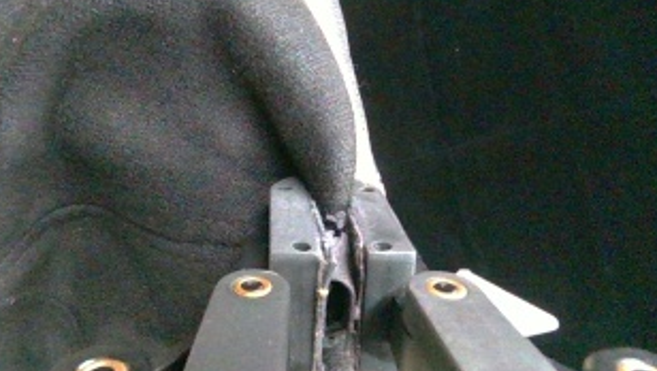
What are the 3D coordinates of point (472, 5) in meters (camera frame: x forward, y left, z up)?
(1.240, -0.366, 0.464)

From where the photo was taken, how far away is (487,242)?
1.284 meters

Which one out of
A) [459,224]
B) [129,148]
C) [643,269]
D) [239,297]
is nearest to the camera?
[239,297]

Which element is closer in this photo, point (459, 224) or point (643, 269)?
point (643, 269)

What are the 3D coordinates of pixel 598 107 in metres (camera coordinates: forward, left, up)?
(1.058, -0.577, 0.167)

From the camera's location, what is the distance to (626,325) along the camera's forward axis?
1082 mm

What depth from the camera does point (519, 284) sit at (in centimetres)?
123.9

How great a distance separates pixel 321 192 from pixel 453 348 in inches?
2.08

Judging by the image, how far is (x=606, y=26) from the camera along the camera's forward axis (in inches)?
40.58

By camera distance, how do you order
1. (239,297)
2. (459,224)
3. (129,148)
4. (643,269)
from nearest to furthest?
(239,297) → (129,148) → (643,269) → (459,224)

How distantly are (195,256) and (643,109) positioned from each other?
1112 millimetres

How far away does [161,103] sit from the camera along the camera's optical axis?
0.115 m

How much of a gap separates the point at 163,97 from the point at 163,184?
2.3 centimetres

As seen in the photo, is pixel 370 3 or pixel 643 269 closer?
pixel 643 269

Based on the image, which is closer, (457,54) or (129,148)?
(129,148)

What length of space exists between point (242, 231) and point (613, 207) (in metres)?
1.138

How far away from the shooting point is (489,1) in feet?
3.959

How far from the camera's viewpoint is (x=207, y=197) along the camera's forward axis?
12.1cm

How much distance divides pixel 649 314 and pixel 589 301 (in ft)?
0.371

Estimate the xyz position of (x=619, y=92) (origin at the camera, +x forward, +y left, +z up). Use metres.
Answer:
(1.025, -0.602, 0.193)

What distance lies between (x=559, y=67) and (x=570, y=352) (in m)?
0.684

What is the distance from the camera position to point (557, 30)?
110.3 centimetres

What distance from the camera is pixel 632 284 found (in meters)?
1.061
